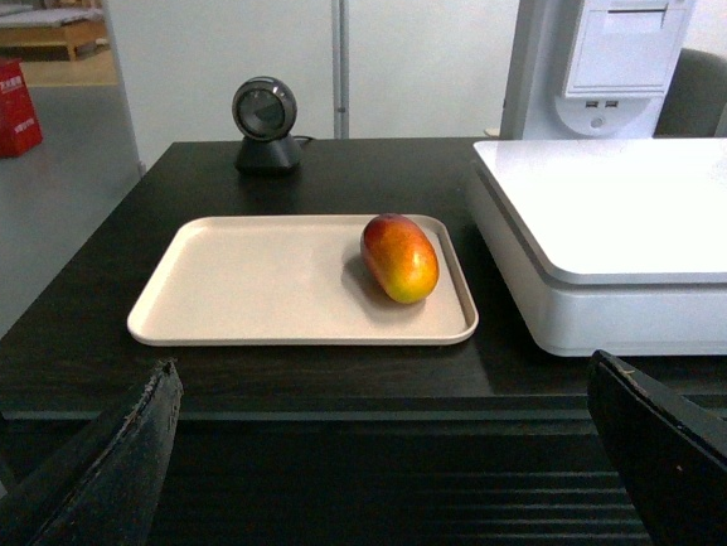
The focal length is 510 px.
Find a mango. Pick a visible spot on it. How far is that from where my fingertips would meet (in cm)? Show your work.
Where the fingertips would meet: pixel (380, 366), depth ≈ 10.0 cm
Mango: pixel (397, 252), depth ≈ 44.4 cm
Ahead = object depth - fingertip depth = 44.4 - 10.0 = 34.4 cm
Right of the fingertips ≈ 4.4 cm
Down from the fingertips ≈ -2.2 cm
Distance = √(ahead² + right² + down²) = √(34.4² + 4.4² + (-2.2)²) = 34.7 cm
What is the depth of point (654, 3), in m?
0.54
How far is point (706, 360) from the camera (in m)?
0.38
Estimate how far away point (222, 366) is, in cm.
40.2
